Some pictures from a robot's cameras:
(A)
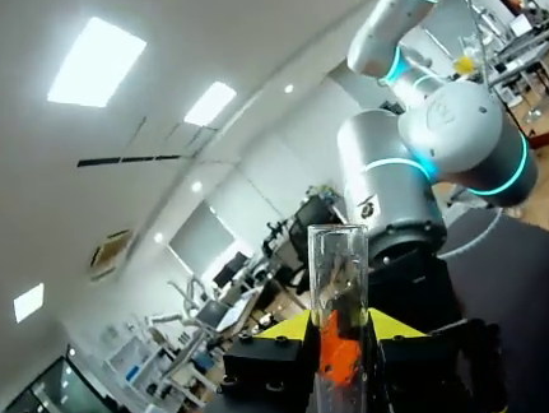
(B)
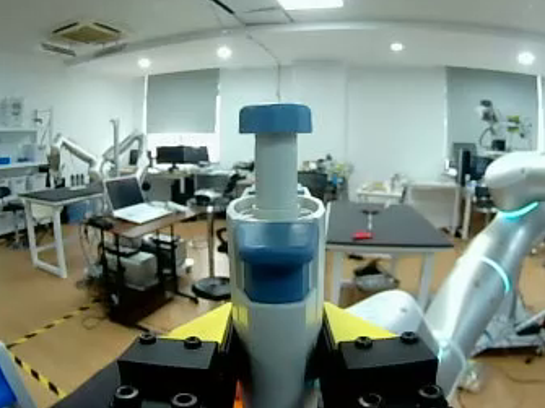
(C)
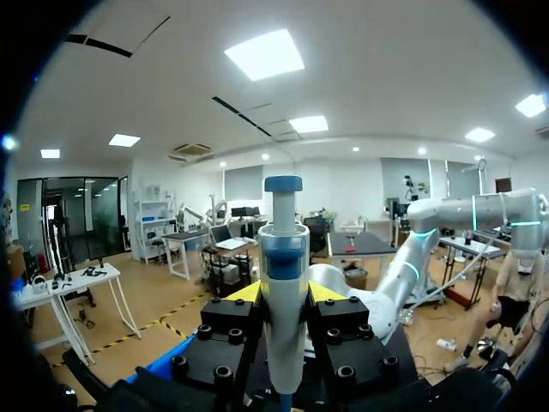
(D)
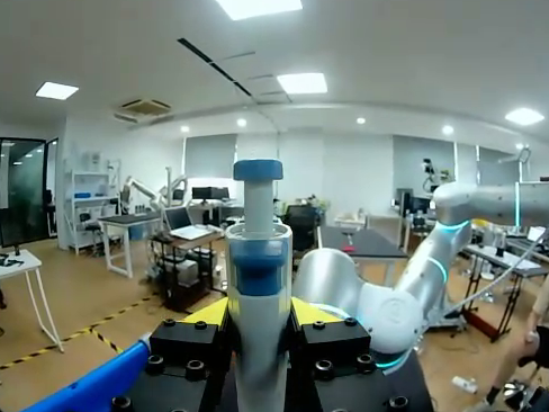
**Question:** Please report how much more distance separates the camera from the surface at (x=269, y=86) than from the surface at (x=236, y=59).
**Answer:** ~0.81 meters.

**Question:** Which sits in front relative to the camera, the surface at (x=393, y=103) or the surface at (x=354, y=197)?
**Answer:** The surface at (x=393, y=103).

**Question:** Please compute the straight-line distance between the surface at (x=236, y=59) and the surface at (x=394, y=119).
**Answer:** ~2.99 meters.

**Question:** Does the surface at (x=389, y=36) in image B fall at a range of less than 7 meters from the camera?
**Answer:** Yep.

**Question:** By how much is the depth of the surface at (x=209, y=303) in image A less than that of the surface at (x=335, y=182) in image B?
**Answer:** 1.57 meters.

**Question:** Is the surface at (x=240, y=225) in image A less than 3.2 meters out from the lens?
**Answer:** Nope.

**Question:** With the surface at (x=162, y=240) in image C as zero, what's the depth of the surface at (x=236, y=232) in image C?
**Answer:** ~1.99 meters.

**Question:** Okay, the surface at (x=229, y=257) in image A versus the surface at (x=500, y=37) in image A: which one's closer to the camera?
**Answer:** The surface at (x=500, y=37) in image A.

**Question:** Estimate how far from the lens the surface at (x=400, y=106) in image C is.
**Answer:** ~1.90 meters.

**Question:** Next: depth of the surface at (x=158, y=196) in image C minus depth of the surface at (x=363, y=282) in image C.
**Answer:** ~1.90 meters.

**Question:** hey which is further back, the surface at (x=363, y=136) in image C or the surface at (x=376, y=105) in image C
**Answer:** The surface at (x=363, y=136) in image C.

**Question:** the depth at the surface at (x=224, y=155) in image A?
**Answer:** ~4.67 meters.

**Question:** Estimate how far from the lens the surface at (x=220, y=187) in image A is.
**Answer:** ~5.65 meters.

